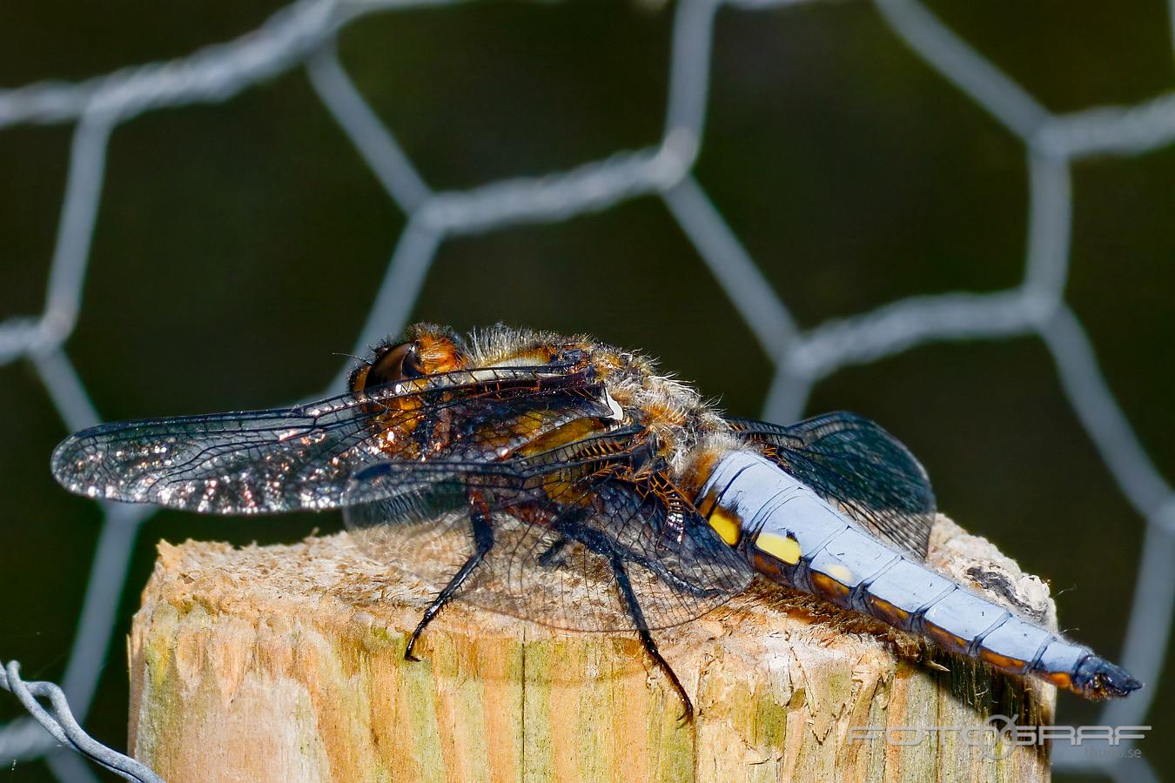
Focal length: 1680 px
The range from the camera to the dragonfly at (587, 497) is 8 cm.
